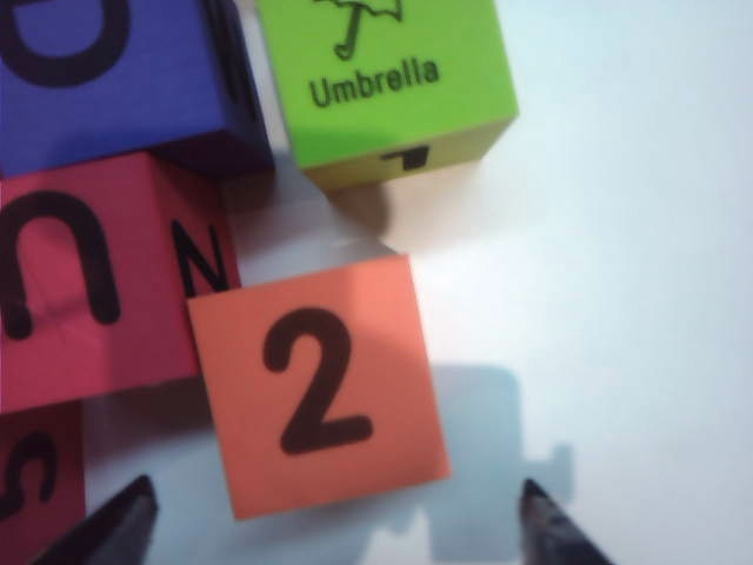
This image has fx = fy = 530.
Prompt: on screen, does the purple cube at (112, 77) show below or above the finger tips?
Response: above

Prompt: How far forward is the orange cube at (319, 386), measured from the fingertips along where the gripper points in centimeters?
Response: 2.7 centimeters

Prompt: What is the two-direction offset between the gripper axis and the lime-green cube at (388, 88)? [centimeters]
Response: 0.9 centimeters right and 6.0 centimeters up

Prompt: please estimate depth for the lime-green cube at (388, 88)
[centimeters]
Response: 11.6 centimeters

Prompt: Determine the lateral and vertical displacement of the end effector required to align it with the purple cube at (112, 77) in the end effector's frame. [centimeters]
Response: 5.0 centimeters left and 6.2 centimeters up

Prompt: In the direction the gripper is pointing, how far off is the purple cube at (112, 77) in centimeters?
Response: 5.7 centimeters

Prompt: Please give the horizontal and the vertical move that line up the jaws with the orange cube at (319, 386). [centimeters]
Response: 0.6 centimeters left and 0.3 centimeters up

